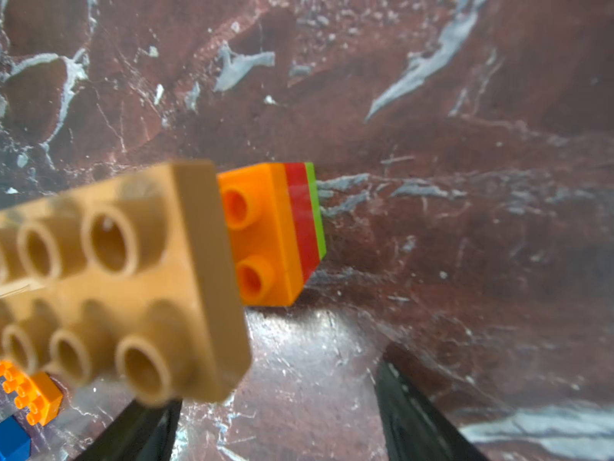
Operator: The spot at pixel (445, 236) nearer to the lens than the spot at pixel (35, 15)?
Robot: Yes
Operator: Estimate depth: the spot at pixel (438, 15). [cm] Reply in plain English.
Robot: In this image, the depth of the spot at pixel (438, 15) is roughly 7.5cm.
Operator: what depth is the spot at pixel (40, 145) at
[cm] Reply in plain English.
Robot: The spot at pixel (40, 145) sits 13.2cm from the camera.
